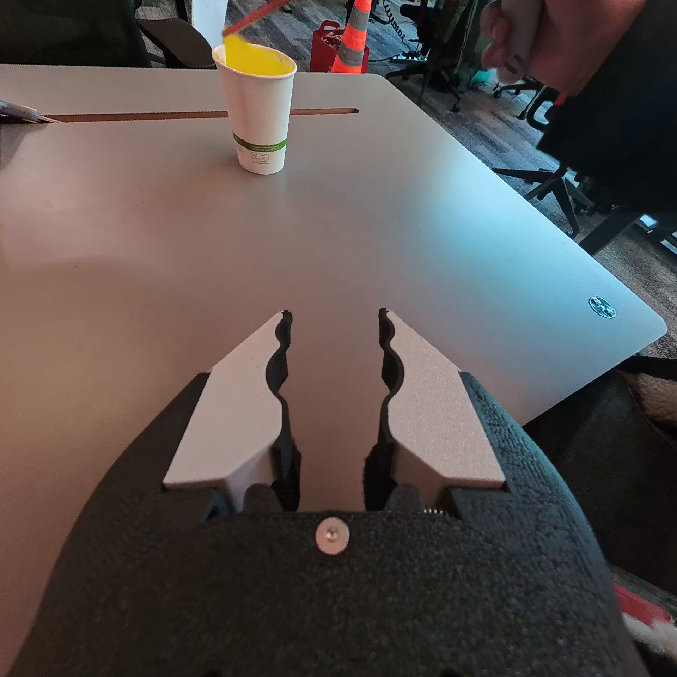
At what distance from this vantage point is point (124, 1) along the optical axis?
0.623 metres

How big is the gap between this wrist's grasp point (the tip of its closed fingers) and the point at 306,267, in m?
0.181

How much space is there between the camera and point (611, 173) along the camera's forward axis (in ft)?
0.876

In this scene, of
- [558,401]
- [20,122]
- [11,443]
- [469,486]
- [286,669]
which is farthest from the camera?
[20,122]

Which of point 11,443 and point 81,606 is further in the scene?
point 11,443

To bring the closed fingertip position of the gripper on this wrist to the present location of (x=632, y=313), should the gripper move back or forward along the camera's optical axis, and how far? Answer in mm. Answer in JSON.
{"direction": "forward", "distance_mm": 216}

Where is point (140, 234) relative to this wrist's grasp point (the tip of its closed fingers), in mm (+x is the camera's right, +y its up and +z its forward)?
(-211, 97, 151)

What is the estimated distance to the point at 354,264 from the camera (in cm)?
33.2

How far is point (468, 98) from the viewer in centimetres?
263.9

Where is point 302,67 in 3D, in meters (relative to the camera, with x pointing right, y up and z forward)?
(-0.306, 2.300, 2.408)

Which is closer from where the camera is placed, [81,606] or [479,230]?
[81,606]

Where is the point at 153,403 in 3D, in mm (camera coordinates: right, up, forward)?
(-143, -50, 220)

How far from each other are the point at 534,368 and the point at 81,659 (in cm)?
35.5

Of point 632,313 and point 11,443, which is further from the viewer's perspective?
point 632,313

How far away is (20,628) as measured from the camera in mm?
151

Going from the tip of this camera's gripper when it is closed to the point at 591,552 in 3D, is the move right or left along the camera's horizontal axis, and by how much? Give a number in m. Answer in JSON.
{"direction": "right", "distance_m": 0.046}

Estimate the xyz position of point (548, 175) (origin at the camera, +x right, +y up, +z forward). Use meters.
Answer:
(1.227, 0.954, 1.662)

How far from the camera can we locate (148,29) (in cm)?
55.7

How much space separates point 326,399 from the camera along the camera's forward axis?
24.4 centimetres

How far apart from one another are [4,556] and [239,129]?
419 millimetres

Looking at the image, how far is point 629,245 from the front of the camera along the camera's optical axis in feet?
5.815

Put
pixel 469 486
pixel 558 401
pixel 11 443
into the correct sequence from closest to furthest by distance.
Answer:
pixel 469 486 → pixel 11 443 → pixel 558 401

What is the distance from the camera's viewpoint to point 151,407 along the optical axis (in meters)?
0.218

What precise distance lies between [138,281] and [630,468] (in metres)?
0.490

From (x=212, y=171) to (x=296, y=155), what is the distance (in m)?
0.130

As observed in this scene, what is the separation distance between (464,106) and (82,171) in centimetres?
322.3

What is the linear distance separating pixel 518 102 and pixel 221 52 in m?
3.728
